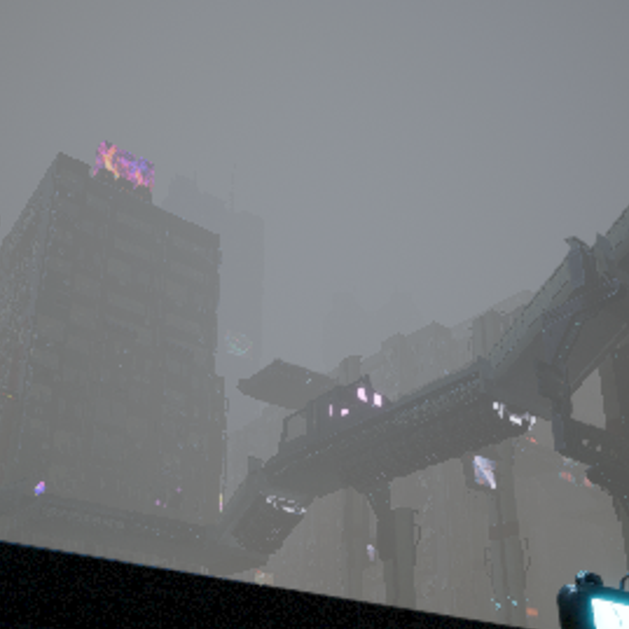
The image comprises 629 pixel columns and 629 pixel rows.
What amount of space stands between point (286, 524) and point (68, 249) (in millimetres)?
32147

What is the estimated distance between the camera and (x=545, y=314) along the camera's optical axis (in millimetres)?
34410

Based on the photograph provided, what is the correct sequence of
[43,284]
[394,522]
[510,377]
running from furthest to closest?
[43,284]
[394,522]
[510,377]

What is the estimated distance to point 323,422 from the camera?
147 feet

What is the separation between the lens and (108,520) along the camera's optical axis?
4711cm

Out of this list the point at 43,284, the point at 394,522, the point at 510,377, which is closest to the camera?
the point at 510,377

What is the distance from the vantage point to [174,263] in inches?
2983

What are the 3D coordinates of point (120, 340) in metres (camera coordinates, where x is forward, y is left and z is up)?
(64.82, 17.07, -2.53)

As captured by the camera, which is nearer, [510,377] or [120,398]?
[510,377]

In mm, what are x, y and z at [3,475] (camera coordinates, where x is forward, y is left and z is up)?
(54518, 24026, -12436)

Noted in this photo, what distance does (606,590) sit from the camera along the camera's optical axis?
5591 millimetres

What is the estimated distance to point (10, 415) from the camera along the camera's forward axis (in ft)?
190

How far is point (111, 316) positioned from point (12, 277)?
12362mm

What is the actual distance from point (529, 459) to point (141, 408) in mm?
39939

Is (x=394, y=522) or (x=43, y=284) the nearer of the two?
(x=394, y=522)

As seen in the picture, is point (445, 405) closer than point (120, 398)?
Yes

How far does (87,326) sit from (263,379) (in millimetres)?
16653

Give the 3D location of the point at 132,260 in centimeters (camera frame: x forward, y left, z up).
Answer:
(7130, 1734, 458)

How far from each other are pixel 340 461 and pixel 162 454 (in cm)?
2400

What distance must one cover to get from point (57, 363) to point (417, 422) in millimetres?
33599

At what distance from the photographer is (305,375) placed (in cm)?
6259

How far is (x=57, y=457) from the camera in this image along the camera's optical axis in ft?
190

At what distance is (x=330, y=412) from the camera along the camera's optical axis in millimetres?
48001
